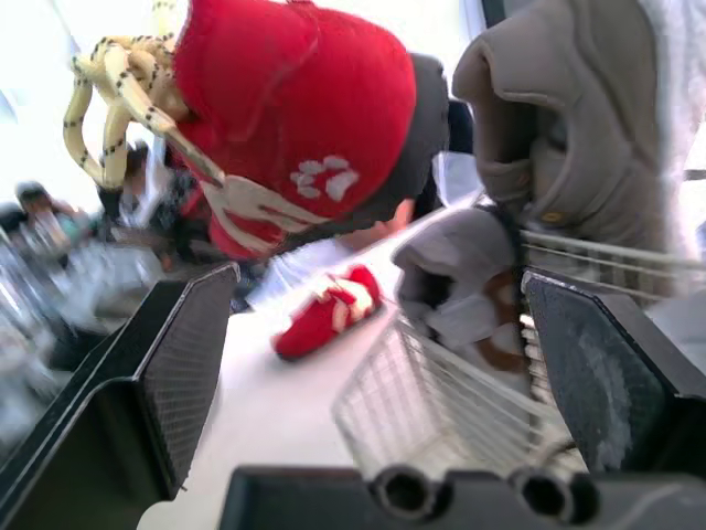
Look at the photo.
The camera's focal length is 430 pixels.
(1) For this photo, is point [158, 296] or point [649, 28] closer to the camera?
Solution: point [158, 296]
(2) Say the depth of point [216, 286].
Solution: 89 mm
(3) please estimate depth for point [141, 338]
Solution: 65 mm
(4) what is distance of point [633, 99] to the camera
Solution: 163 mm
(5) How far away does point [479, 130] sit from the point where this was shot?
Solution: 224 mm
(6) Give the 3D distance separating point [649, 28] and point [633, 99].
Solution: 24 mm
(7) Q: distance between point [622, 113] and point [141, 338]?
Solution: 183 mm
